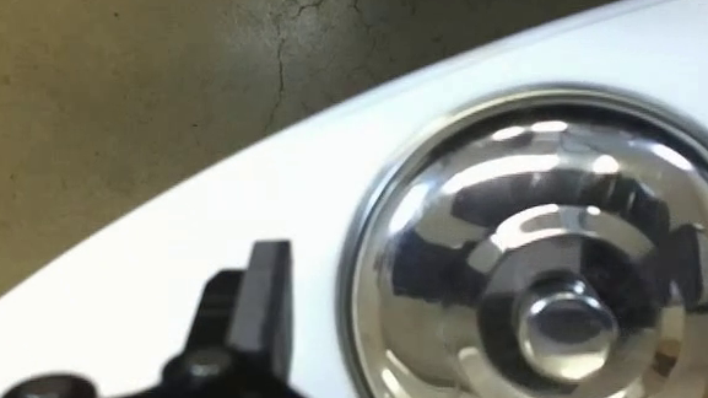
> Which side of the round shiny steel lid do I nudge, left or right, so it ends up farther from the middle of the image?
left
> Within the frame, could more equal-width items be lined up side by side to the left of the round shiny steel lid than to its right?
yes
